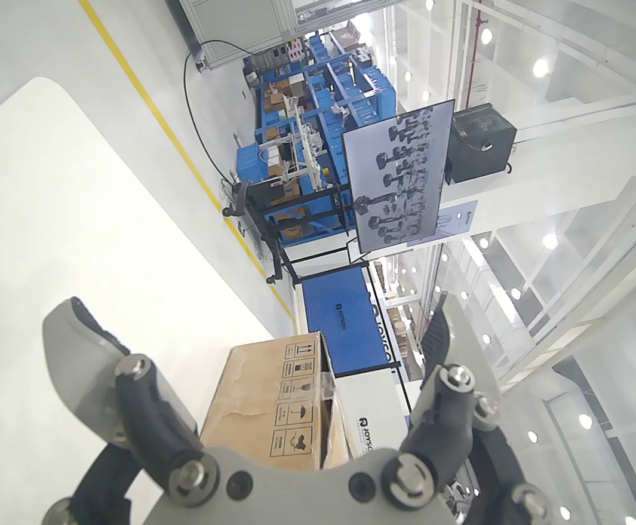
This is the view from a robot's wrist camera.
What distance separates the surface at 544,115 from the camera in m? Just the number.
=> 3.72
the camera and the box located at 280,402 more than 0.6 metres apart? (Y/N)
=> N
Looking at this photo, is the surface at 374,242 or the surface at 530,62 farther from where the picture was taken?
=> surface at 530,62
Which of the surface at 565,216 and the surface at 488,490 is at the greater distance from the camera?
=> surface at 565,216
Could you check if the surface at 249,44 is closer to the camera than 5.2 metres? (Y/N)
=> Y
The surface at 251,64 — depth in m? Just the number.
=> 4.55
